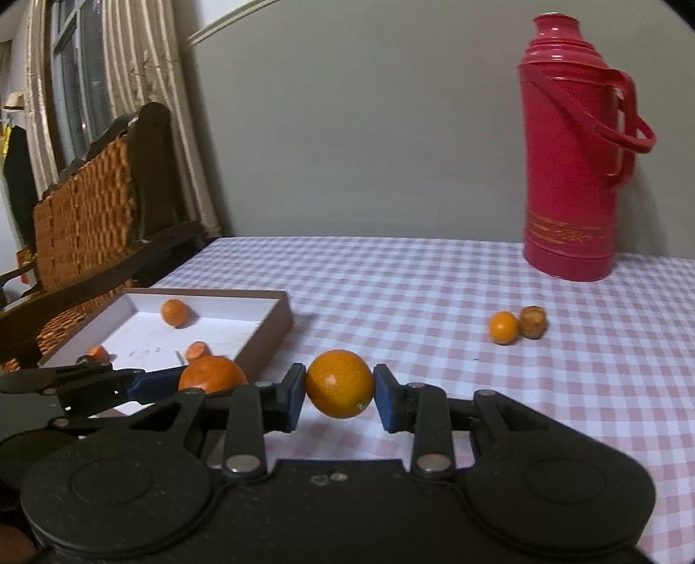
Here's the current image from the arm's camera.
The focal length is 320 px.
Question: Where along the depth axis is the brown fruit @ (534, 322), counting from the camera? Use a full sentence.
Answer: The camera sees the brown fruit @ (534, 322) at a depth of 10.9 inches.

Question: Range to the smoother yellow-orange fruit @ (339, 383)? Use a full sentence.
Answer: The smoother yellow-orange fruit @ (339, 383) lies at roughly 5.1 inches from the camera.

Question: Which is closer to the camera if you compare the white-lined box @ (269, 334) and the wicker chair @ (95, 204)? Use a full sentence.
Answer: Of the white-lined box @ (269, 334) and the wicker chair @ (95, 204), the lower depth value goes to the white-lined box.

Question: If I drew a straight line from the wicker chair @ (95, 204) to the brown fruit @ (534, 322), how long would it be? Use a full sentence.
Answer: The real-world distance between the wicker chair @ (95, 204) and the brown fruit @ (534, 322) is approximately 41.6 inches.

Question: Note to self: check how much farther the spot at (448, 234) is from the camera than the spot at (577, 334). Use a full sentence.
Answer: The extra depth of the spot at (448, 234) over the spot at (577, 334) is 11.5 inches.

